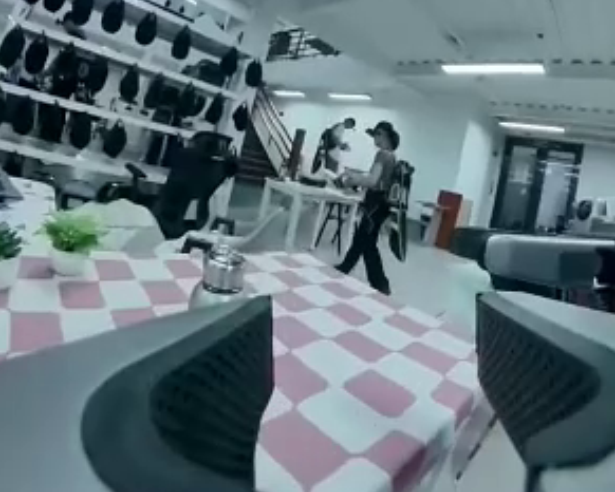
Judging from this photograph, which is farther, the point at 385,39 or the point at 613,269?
the point at 385,39

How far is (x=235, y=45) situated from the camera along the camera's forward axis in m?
2.333

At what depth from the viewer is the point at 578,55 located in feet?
7.465

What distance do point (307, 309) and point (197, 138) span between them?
5.618 feet

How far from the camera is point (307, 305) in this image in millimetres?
634

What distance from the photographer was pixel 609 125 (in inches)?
124.10

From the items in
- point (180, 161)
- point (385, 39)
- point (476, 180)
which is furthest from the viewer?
point (476, 180)

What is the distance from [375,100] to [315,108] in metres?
1.146

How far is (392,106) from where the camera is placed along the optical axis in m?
4.767

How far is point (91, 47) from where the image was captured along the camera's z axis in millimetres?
1743

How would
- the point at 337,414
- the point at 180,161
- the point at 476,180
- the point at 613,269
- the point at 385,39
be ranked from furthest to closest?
the point at 476,180 > the point at 385,39 > the point at 180,161 > the point at 337,414 > the point at 613,269

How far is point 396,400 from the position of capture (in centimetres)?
40.3

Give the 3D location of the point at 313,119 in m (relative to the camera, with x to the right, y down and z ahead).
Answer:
(0.064, -2.274, 5.502)

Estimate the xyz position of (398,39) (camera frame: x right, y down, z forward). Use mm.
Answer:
(1105, -2617, 3359)

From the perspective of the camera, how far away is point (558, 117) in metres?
3.585

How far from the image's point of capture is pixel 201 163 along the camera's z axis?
6.702ft

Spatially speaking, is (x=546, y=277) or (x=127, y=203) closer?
(x=546, y=277)

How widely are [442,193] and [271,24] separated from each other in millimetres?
3468

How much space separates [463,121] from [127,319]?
191.42 inches

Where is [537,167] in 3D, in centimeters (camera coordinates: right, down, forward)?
(357.3, -103.9, 406.7)

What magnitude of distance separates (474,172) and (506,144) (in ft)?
2.589

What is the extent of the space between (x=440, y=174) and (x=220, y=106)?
349.5 cm

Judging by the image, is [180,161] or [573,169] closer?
[180,161]
